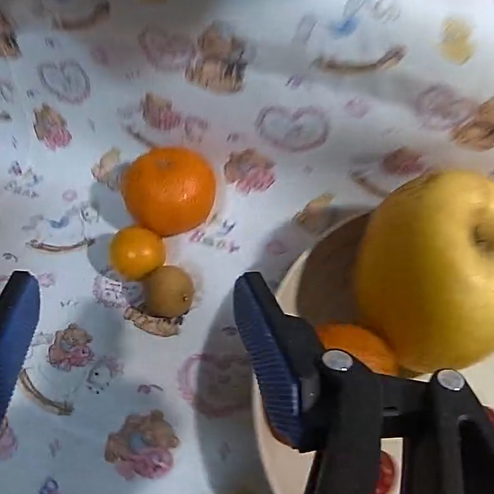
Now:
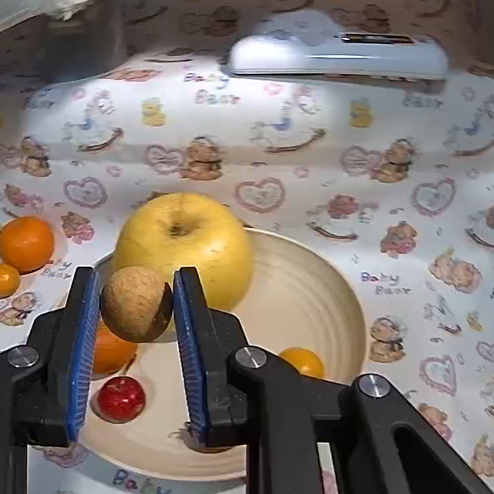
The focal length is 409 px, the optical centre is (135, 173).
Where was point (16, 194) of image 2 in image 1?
[162, 111]
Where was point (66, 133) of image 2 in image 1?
[300, 33]
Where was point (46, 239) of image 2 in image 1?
[207, 187]
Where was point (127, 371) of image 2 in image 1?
hidden
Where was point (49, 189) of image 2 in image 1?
[228, 113]
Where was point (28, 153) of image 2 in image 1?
[208, 51]
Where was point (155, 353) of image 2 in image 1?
hidden
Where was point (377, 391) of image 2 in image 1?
on the gripper
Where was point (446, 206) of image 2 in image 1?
out of view
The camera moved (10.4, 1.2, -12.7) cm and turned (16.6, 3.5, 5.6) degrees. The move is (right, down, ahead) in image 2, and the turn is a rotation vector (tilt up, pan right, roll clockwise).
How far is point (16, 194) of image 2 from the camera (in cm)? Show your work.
Same point in image 1: (162, 111)
Lens distortion: small
Without the rotation = (162, 111) rotated by (-16.6, -3.5, -5.6) degrees = (136, 229)
Parallax in x = 136 - 16 = 120 px
Pixels from centre = 136 - 135 = 1 px
Depth = (focal length × move right - pixels from centre × move ahead) / parallax = (409 × 10.4 - 1 × (-12.7)) / 120 = (4253.6 - (-12.7)) / 120 = 4266.3 / 120 = 35.6 cm
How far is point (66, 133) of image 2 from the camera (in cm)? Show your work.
Same point in image 1: (300, 33)
Lens distortion: too large to triangulate
Estimated depth ≈ 29.3 cm
